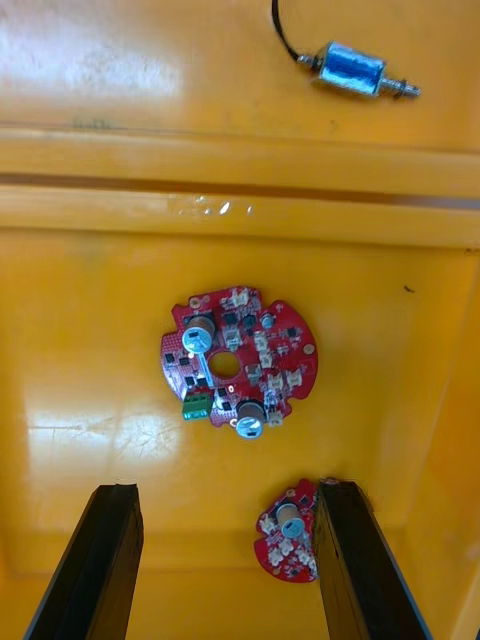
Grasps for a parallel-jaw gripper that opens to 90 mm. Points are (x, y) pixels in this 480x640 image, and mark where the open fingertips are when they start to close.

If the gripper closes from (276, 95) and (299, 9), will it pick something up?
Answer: No

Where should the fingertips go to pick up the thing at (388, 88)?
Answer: [[344, 119], [370, 34]]

